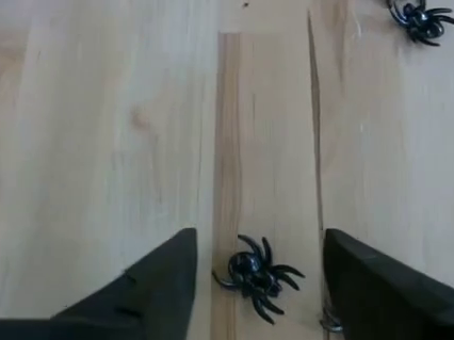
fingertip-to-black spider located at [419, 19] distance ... 14 cm
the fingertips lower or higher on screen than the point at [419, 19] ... lower
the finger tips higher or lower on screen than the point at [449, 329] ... higher
